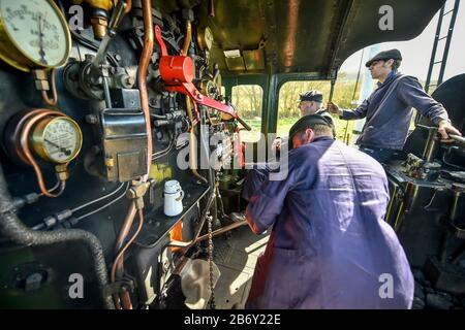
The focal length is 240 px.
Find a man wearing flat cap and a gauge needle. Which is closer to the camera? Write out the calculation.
Man wearing flat cap: at (327, 230), depth ~ 87.8 cm
Gauge needle: at (41, 41), depth ~ 66.1 cm
Depths: 66.1 < 87.8
Closer to the camera: gauge needle
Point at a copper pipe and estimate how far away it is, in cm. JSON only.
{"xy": [124, 250], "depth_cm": 91.6}
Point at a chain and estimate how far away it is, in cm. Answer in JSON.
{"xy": [211, 264], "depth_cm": 123.5}
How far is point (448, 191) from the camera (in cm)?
143.6
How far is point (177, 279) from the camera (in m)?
1.37
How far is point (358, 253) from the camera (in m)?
0.87
